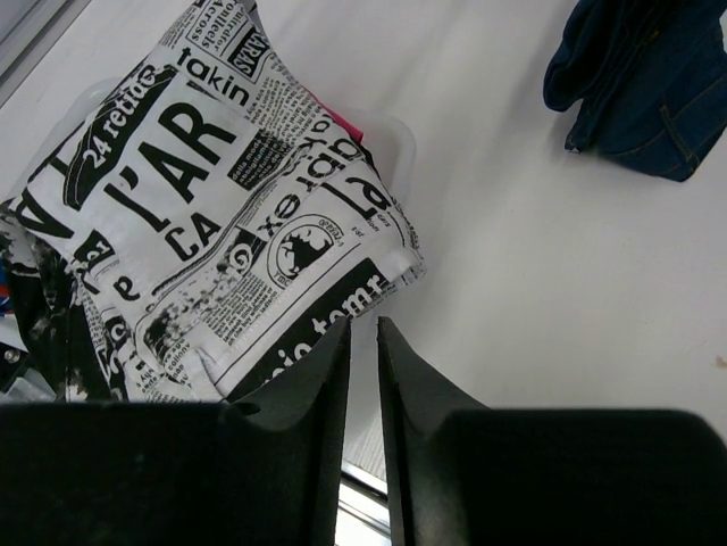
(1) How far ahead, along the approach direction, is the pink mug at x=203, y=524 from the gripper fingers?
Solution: I don't see the pink mug anywhere in the frame.
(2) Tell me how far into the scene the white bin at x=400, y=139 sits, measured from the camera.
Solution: 0.358 m
